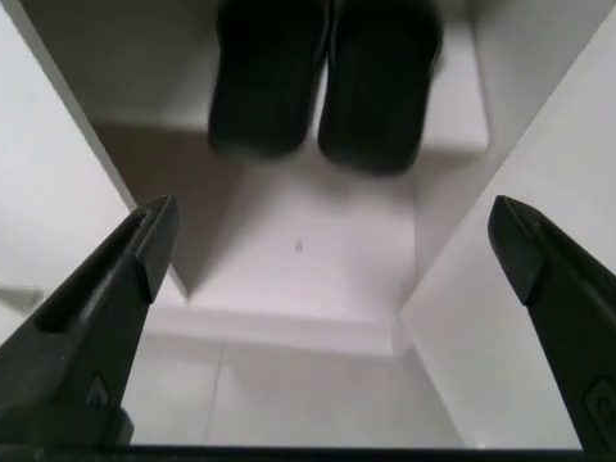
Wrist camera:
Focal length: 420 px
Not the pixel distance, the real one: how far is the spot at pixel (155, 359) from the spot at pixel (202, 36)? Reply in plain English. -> Straight-line distance, the spot at pixel (155, 359) to the spot at pixel (202, 36): 0.292 m.
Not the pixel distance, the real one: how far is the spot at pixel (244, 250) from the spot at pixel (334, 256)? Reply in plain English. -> Straight-line distance, the spot at pixel (244, 250) to the spot at pixel (334, 256): 0.093 m.
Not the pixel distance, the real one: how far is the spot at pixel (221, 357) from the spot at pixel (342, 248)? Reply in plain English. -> Straight-line distance, the spot at pixel (221, 357) to the spot at pixel (342, 248): 0.161 m.
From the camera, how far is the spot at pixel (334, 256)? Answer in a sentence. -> The image puts the spot at pixel (334, 256) at a depth of 0.434 m.
